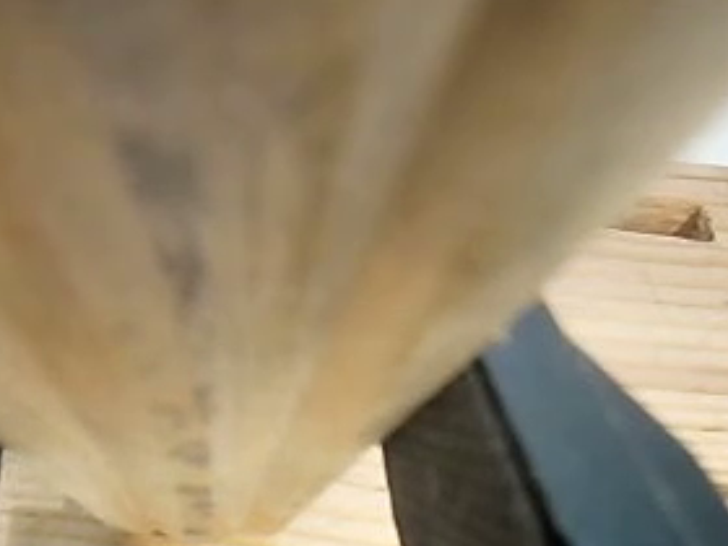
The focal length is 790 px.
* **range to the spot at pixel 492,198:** 5.4 centimetres
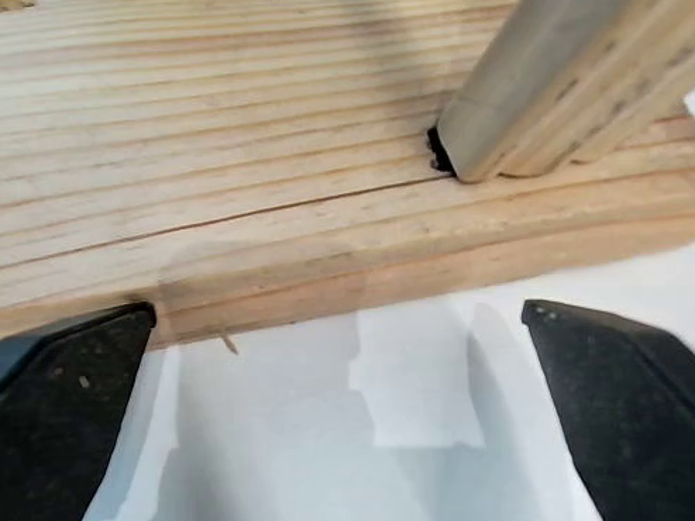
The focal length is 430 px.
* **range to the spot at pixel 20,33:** 13.5 centimetres
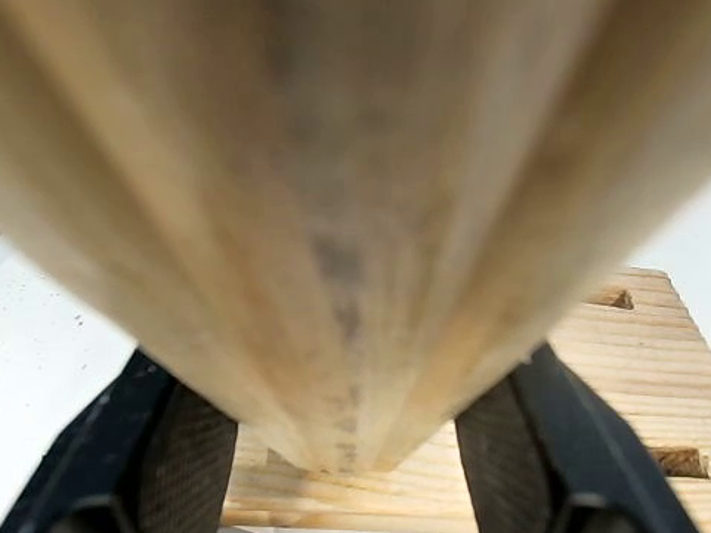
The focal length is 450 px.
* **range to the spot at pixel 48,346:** 19.6 centimetres
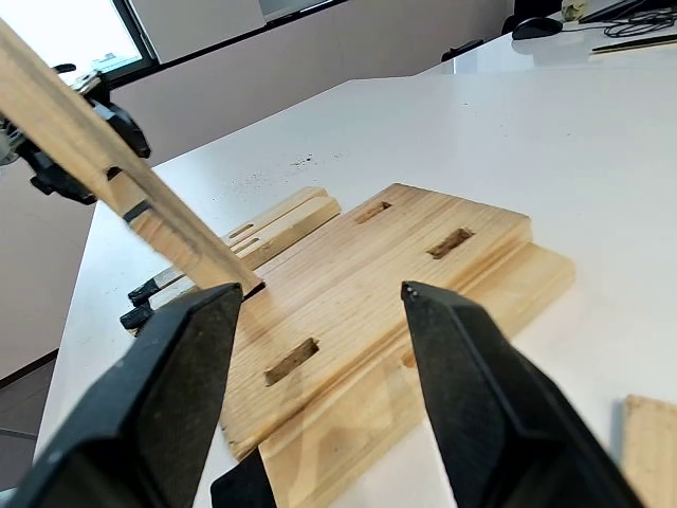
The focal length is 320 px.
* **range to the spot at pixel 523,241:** 18.6 centimetres
